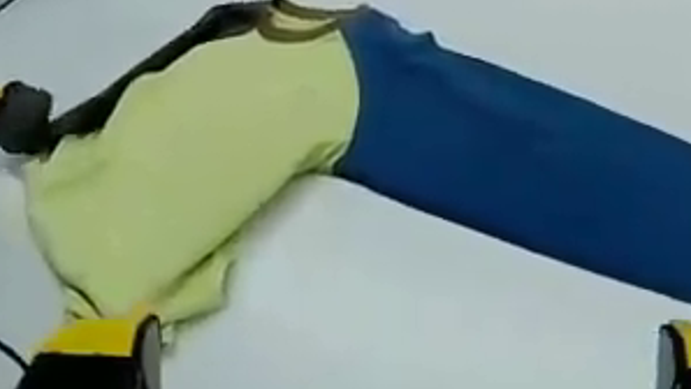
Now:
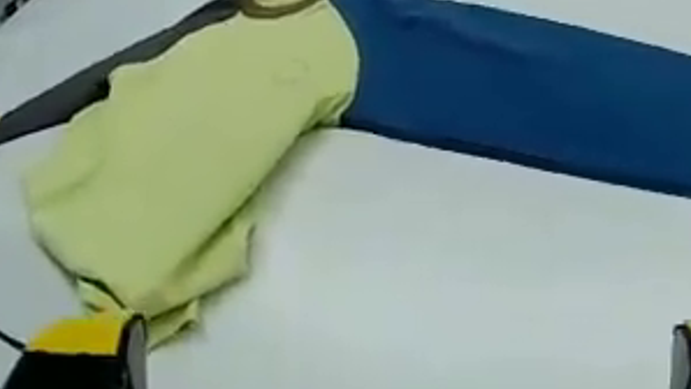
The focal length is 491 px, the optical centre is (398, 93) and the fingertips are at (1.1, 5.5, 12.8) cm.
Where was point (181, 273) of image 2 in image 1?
[163, 296]
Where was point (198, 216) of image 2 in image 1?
[185, 241]
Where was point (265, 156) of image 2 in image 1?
[256, 193]
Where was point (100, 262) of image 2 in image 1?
[89, 271]
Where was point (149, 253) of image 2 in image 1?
[135, 270]
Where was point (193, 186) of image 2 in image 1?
[184, 211]
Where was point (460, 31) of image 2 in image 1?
[459, 86]
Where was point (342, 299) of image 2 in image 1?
[310, 346]
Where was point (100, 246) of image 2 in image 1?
[90, 255]
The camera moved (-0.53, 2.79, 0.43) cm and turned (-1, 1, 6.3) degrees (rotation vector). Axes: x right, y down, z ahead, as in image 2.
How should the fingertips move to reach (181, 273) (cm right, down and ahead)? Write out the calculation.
Same point in image 1: (163, 296)
Lens distortion: too large to triangulate
Depth by eye ≈ 21.9 cm
Right of the camera ≈ -11.0 cm
Down from the camera ≈ 9.1 cm
From the fingertips = (right, down, depth) - fingertips = (-11.0, 9.1, 21.9) - (1.1, 5.5, 12.8) = (-12.1, 3.6, 9.1) cm
Between the fingers? no
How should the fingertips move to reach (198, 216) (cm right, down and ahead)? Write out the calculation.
Same point in image 1: (185, 241)
Lens distortion: too large to triangulate
Depth by eye ≈ 25.1 cm
Right of the camera ≈ -11.1 cm
Down from the camera ≈ 6.9 cm
From the fingertips = (right, down, depth) - fingertips = (-11.1, 6.9, 25.1) - (1.1, 5.5, 12.8) = (-12.2, 1.4, 12.3) cm
Between the fingers? no
